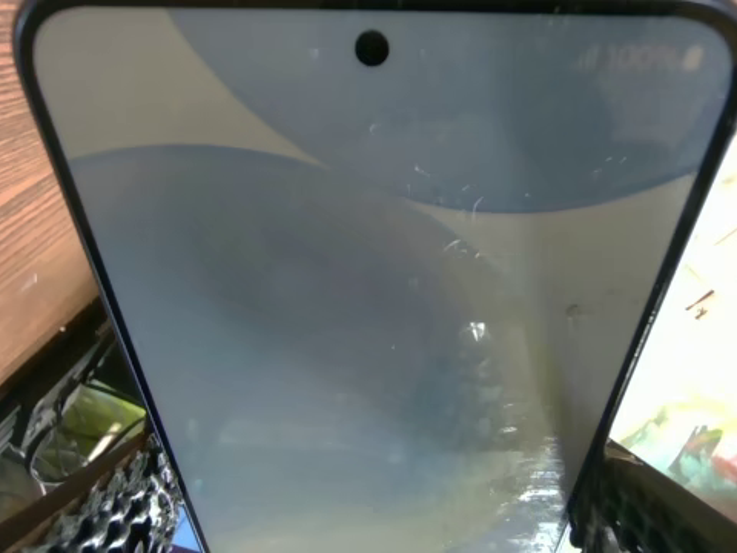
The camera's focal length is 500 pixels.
camera-to-pixel (416,283) distance: 6.8 cm.
pixel (172,490) distance from pixel (578,446): 7.1 cm.
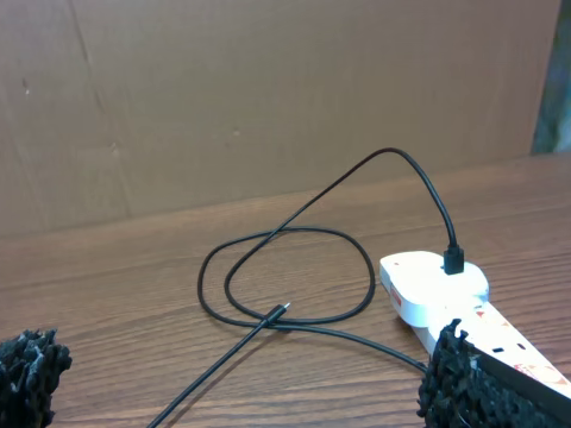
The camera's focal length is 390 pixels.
camera-to-pixel (5,113) distance: 52.9 cm.
pixel (273,377) distance from pixel (243,19): 46.1 cm.
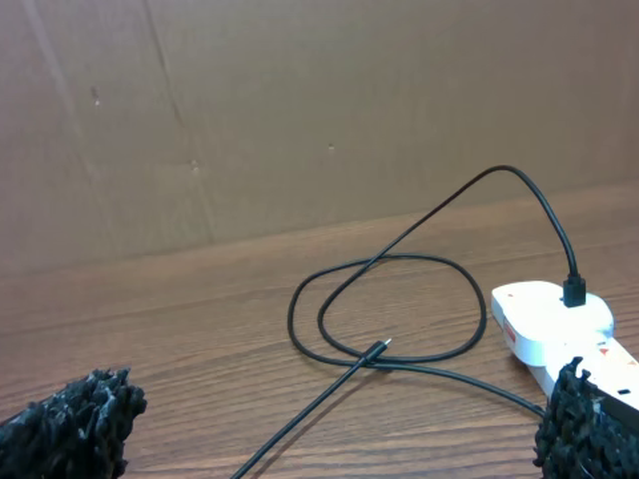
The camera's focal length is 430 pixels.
camera-to-pixel (272,266) distance: 55.4 cm.
pixel (272,266) distance from pixel (618,411): 49.5 cm.
